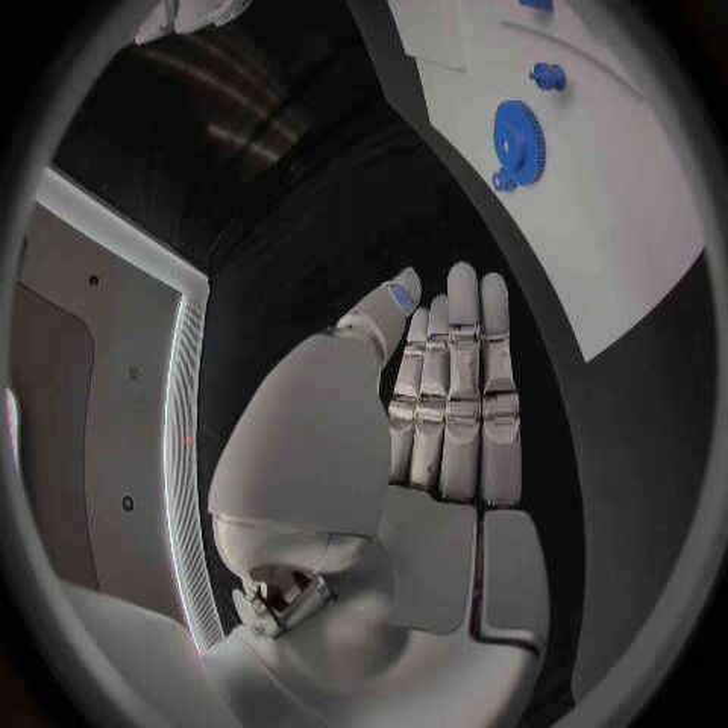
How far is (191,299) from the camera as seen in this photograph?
4.675 feet

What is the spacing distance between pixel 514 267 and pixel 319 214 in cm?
117.6

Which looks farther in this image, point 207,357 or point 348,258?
point 207,357

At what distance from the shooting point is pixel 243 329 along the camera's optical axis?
4.019 ft

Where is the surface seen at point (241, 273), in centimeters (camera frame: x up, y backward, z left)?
(56.6, -137.7, 97.8)

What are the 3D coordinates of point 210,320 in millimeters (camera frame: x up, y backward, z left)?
(305, -1486, 1381)

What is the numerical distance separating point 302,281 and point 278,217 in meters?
0.657

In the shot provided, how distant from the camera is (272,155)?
1.143 meters

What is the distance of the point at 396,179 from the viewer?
0.915 m

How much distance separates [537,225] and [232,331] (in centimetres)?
160.4

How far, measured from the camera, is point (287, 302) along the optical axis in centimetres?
108.0

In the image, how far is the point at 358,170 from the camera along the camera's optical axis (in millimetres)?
1044

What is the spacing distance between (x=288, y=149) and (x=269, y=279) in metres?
0.865

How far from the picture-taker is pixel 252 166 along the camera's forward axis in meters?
1.137

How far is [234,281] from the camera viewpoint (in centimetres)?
141.1

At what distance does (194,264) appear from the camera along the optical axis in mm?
1530

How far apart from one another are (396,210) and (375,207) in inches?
4.96

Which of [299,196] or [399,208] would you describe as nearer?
[399,208]

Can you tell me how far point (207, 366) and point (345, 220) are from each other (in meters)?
1.401

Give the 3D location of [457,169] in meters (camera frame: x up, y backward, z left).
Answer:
(0.285, -0.289, -0.165)
